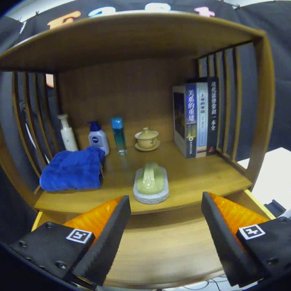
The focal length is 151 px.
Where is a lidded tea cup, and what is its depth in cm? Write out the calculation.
Position in the image: (146, 140)
Endpoints: (135, 139), (159, 140)
Apparent size = √((159 − 135)² + (140 − 139)²) = 24 px
Actual size ≈ 8.2 cm
Distance = focal length × actual size ÷ apparent size = 151 × 8.2 ÷ 24 = 51.6 cm
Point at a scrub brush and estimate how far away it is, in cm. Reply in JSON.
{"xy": [151, 184], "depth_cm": 28.9}
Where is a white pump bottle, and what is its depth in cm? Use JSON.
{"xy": [67, 133], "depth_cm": 44.1}
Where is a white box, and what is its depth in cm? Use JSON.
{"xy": [287, 180], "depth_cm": 45.3}
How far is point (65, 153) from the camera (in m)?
0.40
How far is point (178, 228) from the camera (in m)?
0.32
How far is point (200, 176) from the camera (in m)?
0.37
